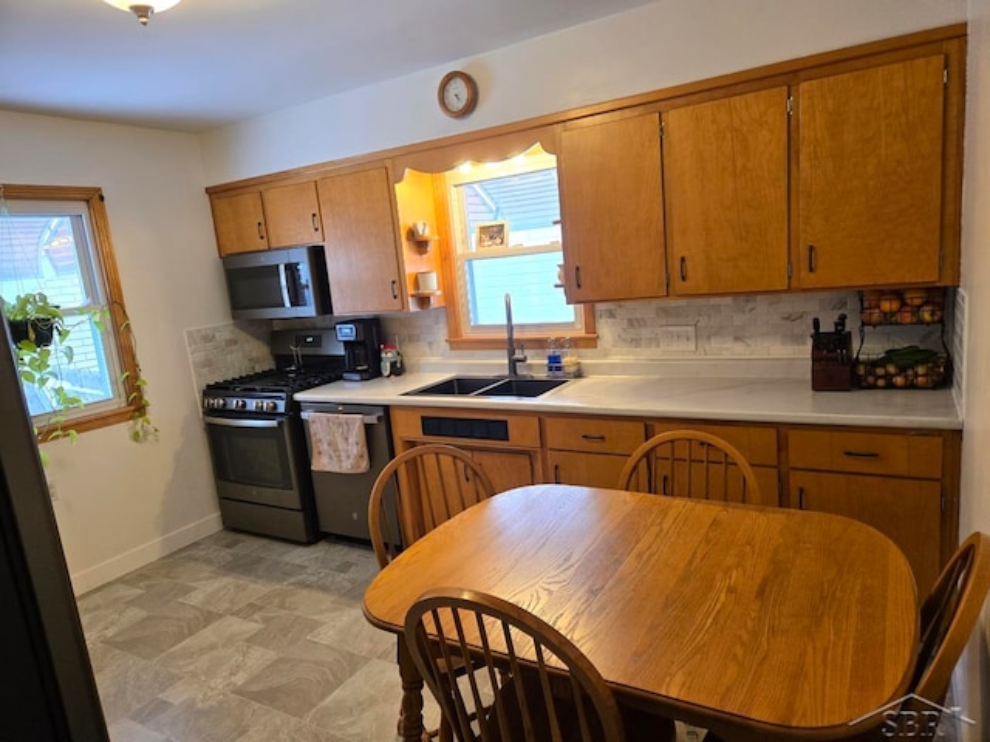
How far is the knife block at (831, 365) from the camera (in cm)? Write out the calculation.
Endpoints: (831, 331), (831, 391)
Physical size ≈ 23.4 cm
Size in pixels = 391 - 331 = 60 px
Focal length ≈ 620 px
Depth = focal length * physical size / size in pixels = 620 * 23.4 / 60 = 241.8 cm
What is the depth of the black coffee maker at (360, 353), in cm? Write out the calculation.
Endpoints: (357, 318), (357, 380)
Physical size ≈ 36.8 cm
Size in pixels = 380 - 318 = 62 px
Depth = focal length * physical size / size in pixels = 620 * 36.8 / 62 = 368.0 cm
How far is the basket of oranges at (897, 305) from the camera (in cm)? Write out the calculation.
Endpoints: (859, 307), (945, 305)
Physical size ≈ 32.2 cm
Size in pixels = sqrt((945 - 859)^2 + (307 - 305)^2) = 86 px
Depth = focal length * physical size / size in pixels = 620 * 32.2 / 86 = 232.1 cm
